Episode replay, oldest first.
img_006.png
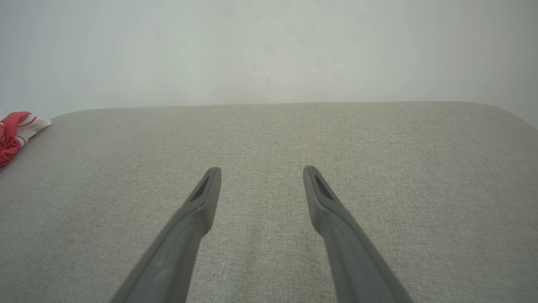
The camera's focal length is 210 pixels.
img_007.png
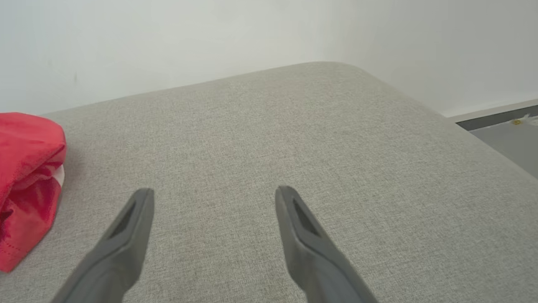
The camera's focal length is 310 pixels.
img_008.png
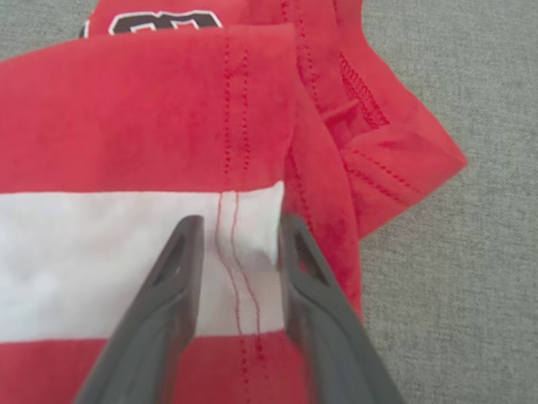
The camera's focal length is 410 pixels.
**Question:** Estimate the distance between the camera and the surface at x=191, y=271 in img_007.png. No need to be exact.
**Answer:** The distance from the camera to the surface at x=191, y=271 in img_007.png comes out to 187 millimeters.

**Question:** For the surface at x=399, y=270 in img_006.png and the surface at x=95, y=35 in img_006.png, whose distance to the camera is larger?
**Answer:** In terms of distance to the camera, between the surface at x=399, y=270 in img_006.png and the surface at x=95, y=35 in img_006.png the larger belongs to the surface at x=95, y=35 in img_006.png.

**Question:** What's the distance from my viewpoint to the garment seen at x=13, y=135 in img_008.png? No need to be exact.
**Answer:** The garment seen at x=13, y=135 in img_008.png is at a depth of 119 millimeters.

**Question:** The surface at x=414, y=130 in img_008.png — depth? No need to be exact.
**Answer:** The depth of the surface at x=414, y=130 in img_008.png is 130 millimeters.

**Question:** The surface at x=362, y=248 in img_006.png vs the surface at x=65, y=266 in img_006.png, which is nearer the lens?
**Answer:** Comparing how far the surface at x=362, y=248 in img_006.png and the surface at x=65, y=266 in img_006.png are from the camera, the nearer is the surface at x=362, y=248 in img_006.png.

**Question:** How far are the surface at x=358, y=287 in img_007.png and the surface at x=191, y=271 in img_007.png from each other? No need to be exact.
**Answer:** A string stretched from the surface at x=358, y=287 in img_007.png to the surface at x=191, y=271 in img_007.png would measure 144 millimeters.

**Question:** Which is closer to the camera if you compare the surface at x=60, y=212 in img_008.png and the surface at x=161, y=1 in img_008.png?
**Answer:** Of the surface at x=60, y=212 in img_008.png and the surface at x=161, y=1 in img_008.png, the one in front from the camera's view is the surface at x=60, y=212 in img_008.png.

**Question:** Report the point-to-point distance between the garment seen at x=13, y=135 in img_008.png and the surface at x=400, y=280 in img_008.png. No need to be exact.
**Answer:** A straight line from the garment seen at x=13, y=135 in img_008.png to the surface at x=400, y=280 in img_008.png would be 123 millimeters long.

